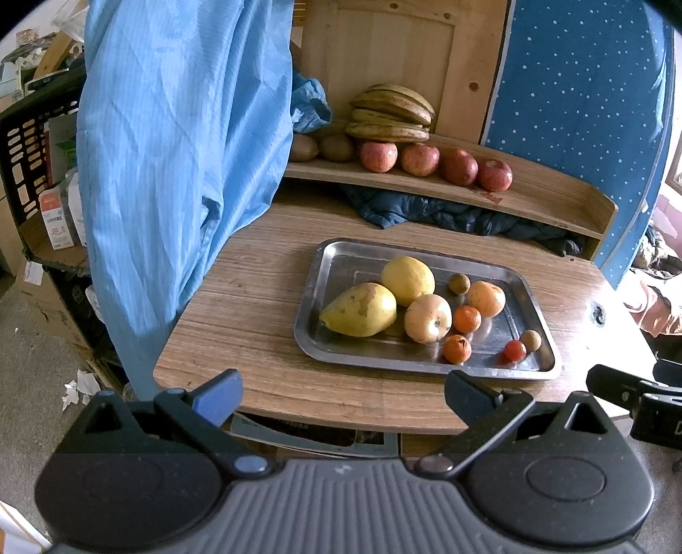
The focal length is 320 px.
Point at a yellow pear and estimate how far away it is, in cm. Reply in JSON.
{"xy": [365, 308], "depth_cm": 29.1}
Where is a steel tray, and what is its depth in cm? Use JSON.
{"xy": [342, 262], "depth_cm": 41.2}
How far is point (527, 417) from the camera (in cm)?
7.9
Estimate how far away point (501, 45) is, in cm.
38.0
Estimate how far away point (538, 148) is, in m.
0.498
